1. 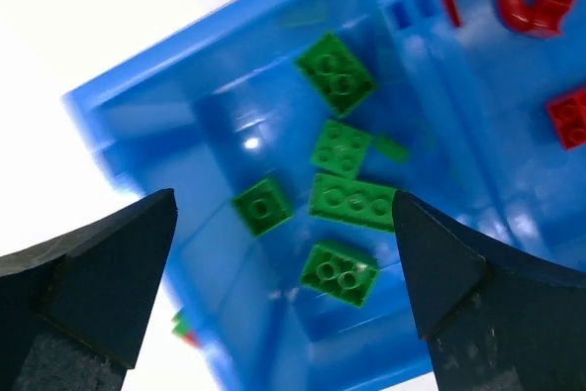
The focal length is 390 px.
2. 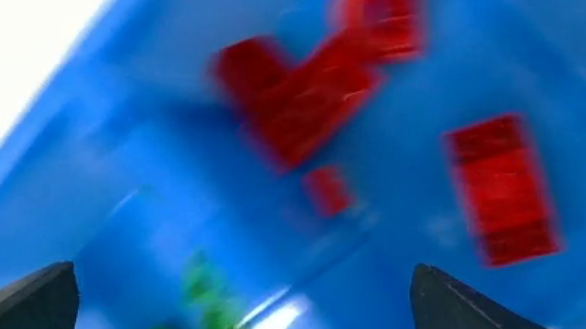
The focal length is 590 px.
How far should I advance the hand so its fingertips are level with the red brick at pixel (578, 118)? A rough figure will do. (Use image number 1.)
around 9 cm
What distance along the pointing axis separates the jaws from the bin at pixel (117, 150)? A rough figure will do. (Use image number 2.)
around 8 cm
